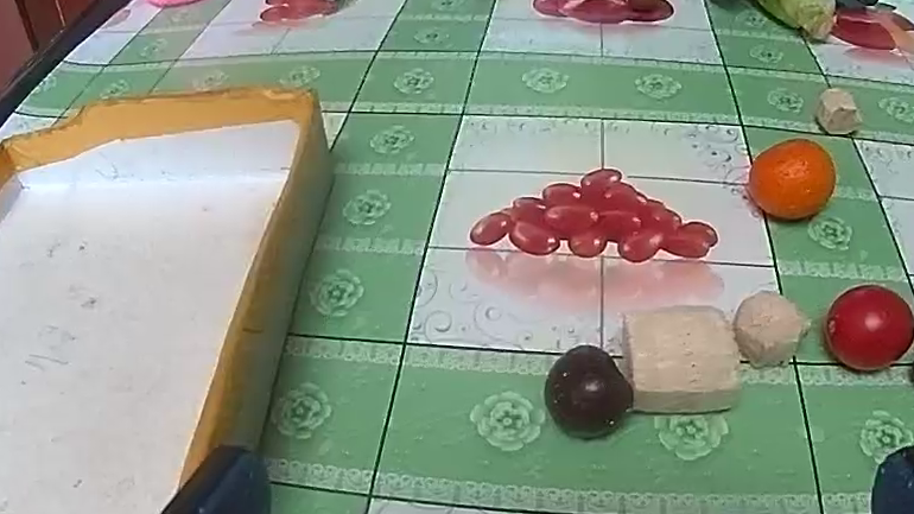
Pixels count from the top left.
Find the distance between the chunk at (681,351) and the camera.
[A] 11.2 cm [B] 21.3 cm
B

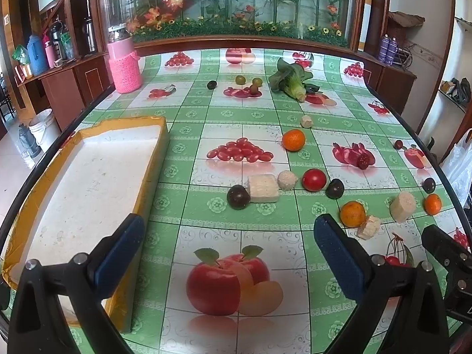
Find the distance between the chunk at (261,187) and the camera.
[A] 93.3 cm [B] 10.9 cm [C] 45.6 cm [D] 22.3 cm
D

